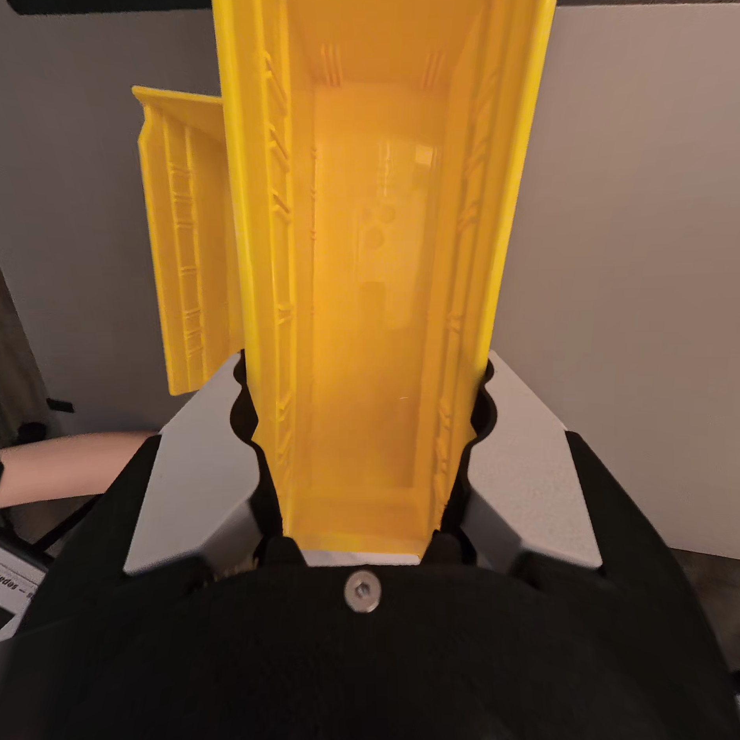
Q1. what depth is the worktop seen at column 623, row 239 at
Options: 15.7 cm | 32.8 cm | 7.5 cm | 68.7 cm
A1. 32.8 cm

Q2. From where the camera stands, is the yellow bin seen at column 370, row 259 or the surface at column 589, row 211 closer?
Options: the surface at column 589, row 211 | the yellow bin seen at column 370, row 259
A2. the yellow bin seen at column 370, row 259

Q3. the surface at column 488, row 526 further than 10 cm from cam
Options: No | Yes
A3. No

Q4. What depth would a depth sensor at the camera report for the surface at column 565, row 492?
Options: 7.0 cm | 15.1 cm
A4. 7.0 cm

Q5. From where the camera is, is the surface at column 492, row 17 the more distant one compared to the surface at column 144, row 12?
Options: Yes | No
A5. No

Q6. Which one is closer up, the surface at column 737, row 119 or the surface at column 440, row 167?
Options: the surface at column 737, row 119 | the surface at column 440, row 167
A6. the surface at column 440, row 167

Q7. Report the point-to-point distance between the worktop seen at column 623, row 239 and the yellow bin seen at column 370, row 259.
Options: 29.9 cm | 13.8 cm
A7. 29.9 cm

